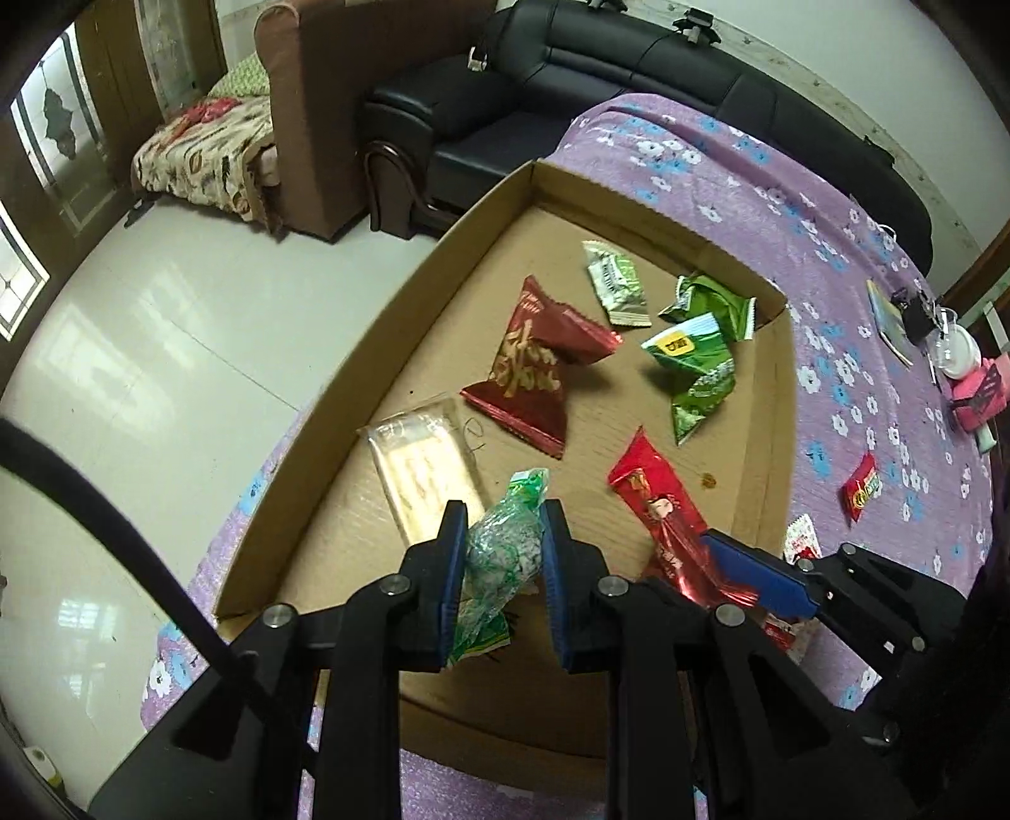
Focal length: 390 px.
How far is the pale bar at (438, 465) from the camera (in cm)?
15.8
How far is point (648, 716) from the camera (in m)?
0.043
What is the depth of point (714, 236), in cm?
27.4
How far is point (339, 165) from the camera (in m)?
0.945
